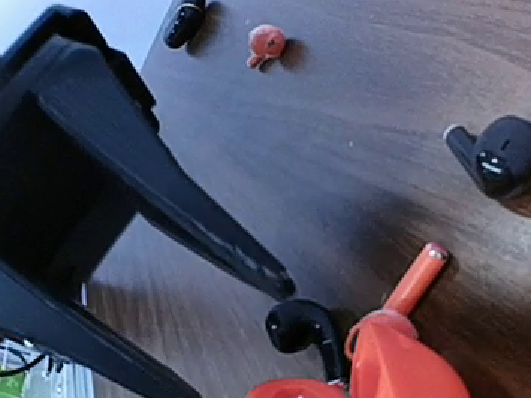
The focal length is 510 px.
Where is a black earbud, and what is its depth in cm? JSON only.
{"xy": [298, 325], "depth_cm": 14.0}
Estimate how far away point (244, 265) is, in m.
0.11
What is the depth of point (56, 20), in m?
0.13
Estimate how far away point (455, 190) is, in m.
0.12
